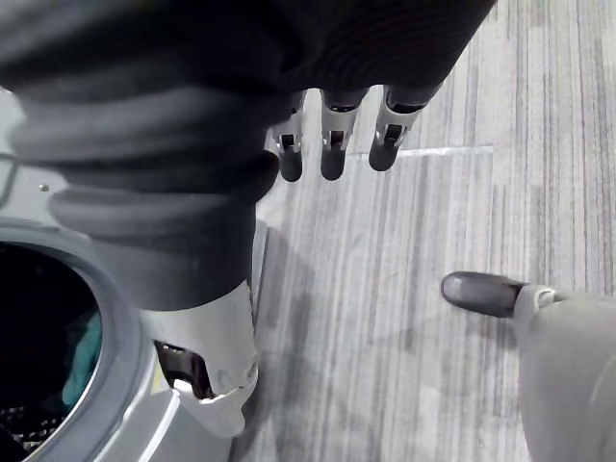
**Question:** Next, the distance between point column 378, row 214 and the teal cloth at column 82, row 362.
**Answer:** Looks like 60.5cm.

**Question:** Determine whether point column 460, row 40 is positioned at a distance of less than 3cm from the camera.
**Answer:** No.

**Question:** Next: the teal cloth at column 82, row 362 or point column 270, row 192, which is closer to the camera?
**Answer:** Pretty sure it's the teal cloth at column 82, row 362.

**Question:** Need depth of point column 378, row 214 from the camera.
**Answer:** 63.9cm from the camera.

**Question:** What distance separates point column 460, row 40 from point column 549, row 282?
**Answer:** Around 59.2cm.

